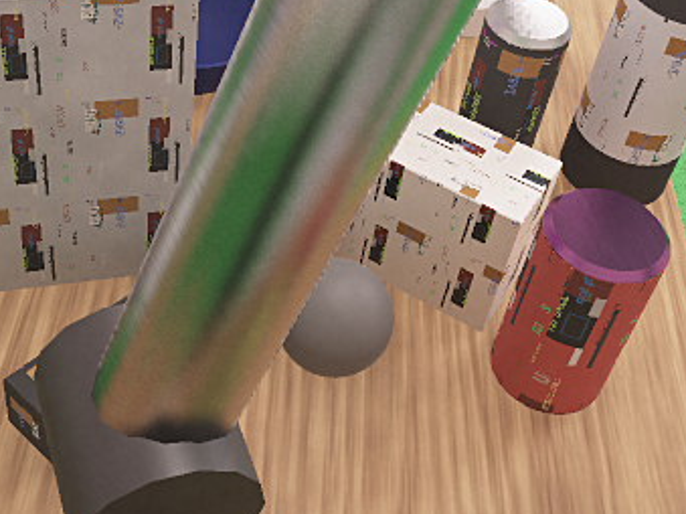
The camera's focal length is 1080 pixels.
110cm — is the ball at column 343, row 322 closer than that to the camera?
yes
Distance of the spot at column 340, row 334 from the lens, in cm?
57.5
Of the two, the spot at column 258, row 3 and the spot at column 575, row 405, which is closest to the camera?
spot at column 258, row 3
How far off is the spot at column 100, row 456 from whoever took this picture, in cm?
34.1
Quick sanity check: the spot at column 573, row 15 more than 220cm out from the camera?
no
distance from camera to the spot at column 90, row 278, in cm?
64.0
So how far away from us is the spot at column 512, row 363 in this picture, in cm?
61.1
